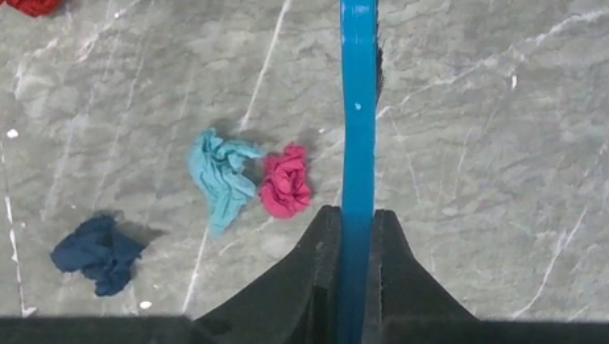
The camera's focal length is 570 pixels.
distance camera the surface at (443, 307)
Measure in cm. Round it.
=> 8 centimeters
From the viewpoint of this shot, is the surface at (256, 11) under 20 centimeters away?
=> no
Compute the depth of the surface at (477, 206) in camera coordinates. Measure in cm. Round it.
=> 38 centimeters
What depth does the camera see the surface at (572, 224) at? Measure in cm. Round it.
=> 37 centimeters
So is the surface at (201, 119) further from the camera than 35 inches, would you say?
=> no
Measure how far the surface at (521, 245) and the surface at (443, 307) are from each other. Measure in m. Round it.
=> 0.33 meters
